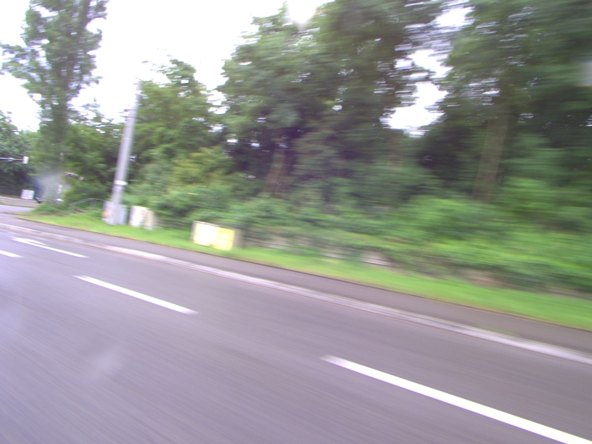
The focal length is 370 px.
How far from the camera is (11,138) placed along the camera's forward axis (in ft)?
209

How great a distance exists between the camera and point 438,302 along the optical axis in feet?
30.1

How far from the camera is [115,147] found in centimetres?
3181

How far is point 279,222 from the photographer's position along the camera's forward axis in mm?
15415

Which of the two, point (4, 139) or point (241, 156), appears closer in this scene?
point (241, 156)

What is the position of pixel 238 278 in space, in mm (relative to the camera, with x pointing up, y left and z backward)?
(-1433, 1495, -9609)

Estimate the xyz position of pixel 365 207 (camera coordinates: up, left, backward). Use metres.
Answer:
(0.63, -3.13, -16.26)

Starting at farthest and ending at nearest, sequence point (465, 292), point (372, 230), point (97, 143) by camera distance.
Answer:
point (97, 143)
point (372, 230)
point (465, 292)

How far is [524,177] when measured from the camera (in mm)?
12900

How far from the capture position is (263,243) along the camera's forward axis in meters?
15.6

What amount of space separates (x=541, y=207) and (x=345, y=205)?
7173mm

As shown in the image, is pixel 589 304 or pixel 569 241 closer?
pixel 589 304

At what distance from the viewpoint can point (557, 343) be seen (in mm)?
6251

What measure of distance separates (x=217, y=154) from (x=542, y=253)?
63.9 feet

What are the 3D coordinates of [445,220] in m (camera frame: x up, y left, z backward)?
(0.04, -4.78, -11.42)

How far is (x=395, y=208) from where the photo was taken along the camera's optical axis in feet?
49.2

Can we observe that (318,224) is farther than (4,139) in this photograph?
No

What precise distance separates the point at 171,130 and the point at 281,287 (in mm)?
24631

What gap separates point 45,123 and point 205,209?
1673 cm

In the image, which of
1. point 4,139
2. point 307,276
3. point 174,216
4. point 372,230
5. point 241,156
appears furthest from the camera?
point 4,139

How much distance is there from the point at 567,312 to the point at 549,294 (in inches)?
50.4

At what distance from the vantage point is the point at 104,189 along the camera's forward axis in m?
29.3

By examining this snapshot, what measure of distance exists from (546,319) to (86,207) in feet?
101
